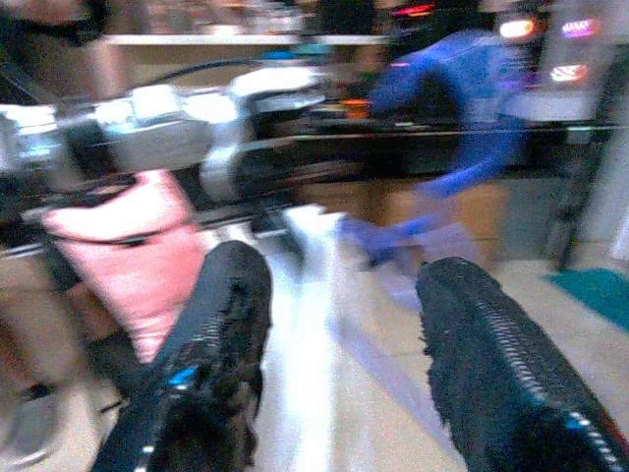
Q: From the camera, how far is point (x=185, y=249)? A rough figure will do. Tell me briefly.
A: Looking through the camera, point (x=185, y=249) is about 878 mm away.
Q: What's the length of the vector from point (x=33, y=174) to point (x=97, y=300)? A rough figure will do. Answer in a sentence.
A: Measured in 3D, the distance from point (x=33, y=174) to point (x=97, y=300) is 803 mm.
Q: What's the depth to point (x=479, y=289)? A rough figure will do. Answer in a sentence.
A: From the look of it, point (x=479, y=289) is 78 mm from the camera.
